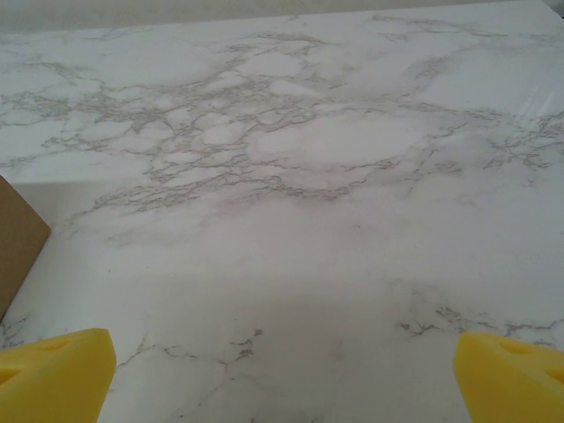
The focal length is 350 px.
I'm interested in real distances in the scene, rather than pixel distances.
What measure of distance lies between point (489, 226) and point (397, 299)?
0.070 m

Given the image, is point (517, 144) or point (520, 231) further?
point (517, 144)

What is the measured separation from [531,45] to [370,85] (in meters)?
0.154

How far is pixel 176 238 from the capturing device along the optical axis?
0.196m

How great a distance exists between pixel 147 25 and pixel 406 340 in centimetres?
40.8

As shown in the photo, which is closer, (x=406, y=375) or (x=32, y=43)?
(x=406, y=375)

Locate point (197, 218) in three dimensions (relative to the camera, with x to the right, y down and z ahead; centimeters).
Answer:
(-4.9, 0.3, 20.4)

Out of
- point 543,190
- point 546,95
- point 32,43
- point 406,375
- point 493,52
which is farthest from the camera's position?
point 32,43

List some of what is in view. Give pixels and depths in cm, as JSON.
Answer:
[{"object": "box", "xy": [16, 242], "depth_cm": 18.1}]

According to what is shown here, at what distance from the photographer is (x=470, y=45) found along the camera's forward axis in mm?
307

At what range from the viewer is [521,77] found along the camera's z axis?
0.887 ft

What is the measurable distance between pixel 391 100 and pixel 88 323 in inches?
9.72

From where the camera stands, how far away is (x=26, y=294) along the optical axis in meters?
0.180

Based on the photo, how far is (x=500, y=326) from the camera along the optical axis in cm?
15.3

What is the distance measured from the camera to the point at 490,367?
0.078m

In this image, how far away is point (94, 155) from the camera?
24.8 centimetres

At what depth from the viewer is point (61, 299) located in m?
0.177

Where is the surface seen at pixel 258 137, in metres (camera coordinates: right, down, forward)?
(-0.016, -0.054, 0.247)
